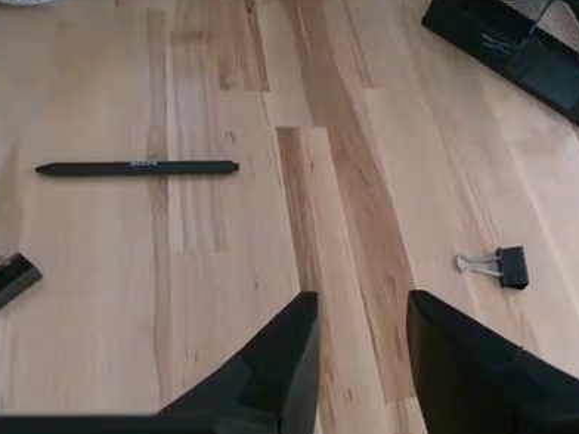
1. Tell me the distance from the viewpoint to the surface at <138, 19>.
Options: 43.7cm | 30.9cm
43.7cm
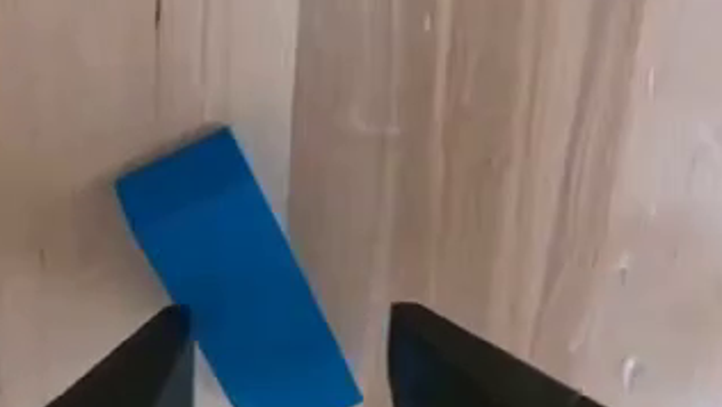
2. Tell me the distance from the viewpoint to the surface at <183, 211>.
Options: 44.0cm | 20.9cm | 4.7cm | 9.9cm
9.9cm
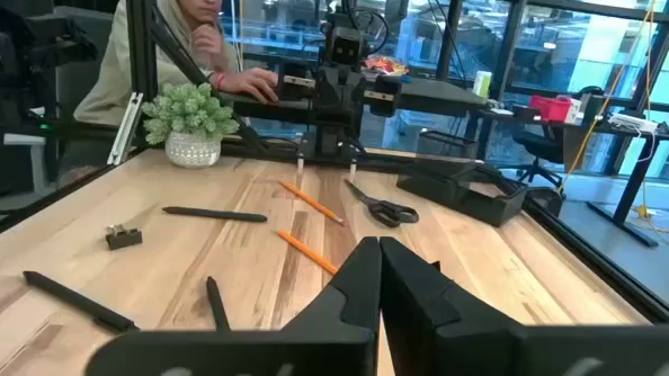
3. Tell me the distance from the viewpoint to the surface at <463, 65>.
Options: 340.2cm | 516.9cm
340.2cm
